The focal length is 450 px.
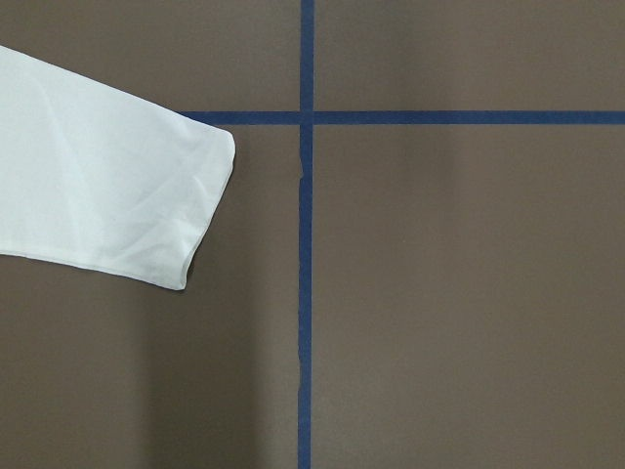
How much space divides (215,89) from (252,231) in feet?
0.363

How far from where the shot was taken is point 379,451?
1.124 feet

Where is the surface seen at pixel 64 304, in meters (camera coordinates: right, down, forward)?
(-0.190, 0.054, 0.344)

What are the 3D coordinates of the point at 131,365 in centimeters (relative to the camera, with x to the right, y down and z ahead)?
(-13.9, 10.1, 34.4)

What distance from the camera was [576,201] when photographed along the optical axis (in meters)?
0.339

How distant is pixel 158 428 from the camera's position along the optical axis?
0.344m

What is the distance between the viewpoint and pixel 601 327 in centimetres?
34.0

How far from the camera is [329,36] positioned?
0.340 metres

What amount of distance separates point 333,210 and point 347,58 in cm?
11.5

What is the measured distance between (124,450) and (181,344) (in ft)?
0.305

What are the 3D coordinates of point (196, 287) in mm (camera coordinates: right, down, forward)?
(-89, 42, 344)

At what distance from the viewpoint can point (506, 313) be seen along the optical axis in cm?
34.1

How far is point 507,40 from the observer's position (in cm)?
33.8

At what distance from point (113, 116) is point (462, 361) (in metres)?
0.322

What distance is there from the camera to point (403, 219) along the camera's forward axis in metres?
0.340

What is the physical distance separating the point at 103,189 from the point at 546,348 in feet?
1.170

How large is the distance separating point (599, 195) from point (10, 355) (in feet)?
1.522

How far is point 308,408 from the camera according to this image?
343 millimetres
